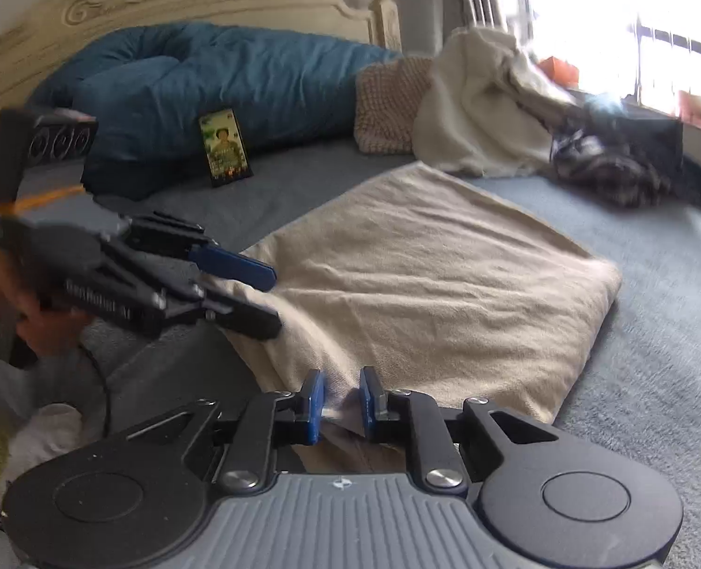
Judging by eye, the pillow @ <205, 87> is 57.6 cm from the camera.
Of the surface at <589, 309> and the surface at <455, 15>, the one in front from the camera's view is the surface at <589, 309>.
Between the surface at <403, 219> and the surface at <512, 79>, the distance is 51.5 cm.
Of the surface at <572, 173> and the surface at <512, 79>, the shallower in depth is the surface at <572, 173>.
Checking the surface at <403, 219> against the surface at <391, 291>, the one with less depth is the surface at <391, 291>.
